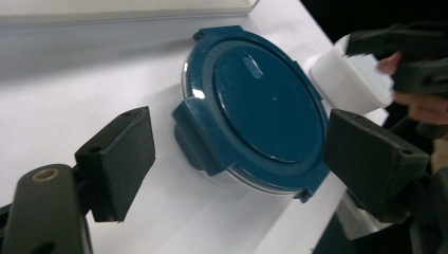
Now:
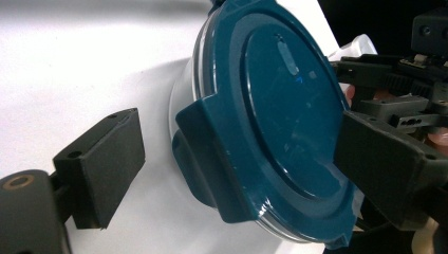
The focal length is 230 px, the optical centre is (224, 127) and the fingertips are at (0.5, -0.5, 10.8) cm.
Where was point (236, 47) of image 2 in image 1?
[208, 66]
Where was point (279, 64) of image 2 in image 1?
[244, 73]
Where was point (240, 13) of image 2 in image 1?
[211, 43]
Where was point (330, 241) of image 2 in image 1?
[297, 191]
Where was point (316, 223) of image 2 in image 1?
[285, 179]
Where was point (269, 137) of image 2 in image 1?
[237, 120]
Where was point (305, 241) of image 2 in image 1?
[278, 192]
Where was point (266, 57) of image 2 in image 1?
[233, 70]
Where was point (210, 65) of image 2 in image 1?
[189, 80]
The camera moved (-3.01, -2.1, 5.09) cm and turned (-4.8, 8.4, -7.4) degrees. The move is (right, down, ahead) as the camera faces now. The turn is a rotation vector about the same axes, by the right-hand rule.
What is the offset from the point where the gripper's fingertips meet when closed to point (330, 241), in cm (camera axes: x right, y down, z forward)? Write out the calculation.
Same point in image 1: (297, 191)
Lens distortion: small
Without the rotation = (297, 191) rotated by (4.8, -8.4, 7.4) degrees = (253, 175)
Shift in x = 253 - 330 = -77 px
Pixels from centre = 253 - 224 = 29 px
Depth = (focal length * move right - pixels from centre * move ahead) / shift = (230 * (-3.01) - 29 * 5.09) / (-77) = (-692.3 - 147.61) / (-77) = -839.91 / (-77) = 10.9 cm
Right of the camera = (x - centre x) * depth / focal length = (330 - 224) * 10.9 / 230 = 5.0 cm
Down from the camera = (y - centre y) * depth / focal length = (241 - 127) * 10.9 / 230 = 5.4 cm
From the fingertips = (right, down, depth) - fingertips = (5.0, 5.4, 10.9) - (0.5, -0.5, 10.8) = (4.5, 5.9, 0.1) cm
Between the fingers? no
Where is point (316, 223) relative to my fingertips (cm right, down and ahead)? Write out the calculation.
Same point in image 1: (285, 179)
Lens distortion: small
Without the rotation = (285, 179) rotated by (4.8, -8.4, 7.4) degrees = (244, 163)
Shift in x = 244 - 316 = -72 px
Pixels from centre = 244 - 224 = 20 px
Depth = (focal length * move right - pixels from centre * move ahead) / shift = (230 * (-3.01) - 20 * 5.09) / (-72) = (-692.3 - 101.8) / (-72) = -794.1 / (-72) = 11.0 cm
Right of the camera = (x - centre x) * depth / focal length = (316 - 224) * 11.0 / 230 = 4.4 cm
Down from the camera = (y - centre y) * depth / focal length = (223 - 127) * 11.0 / 230 = 4.6 cm
From the fingertips = (right, down, depth) - fingertips = (4.4, 4.6, 11.0) - (0.5, -0.5, 10.8) = (3.9, 5.1, 0.2) cm
Between the fingers? no
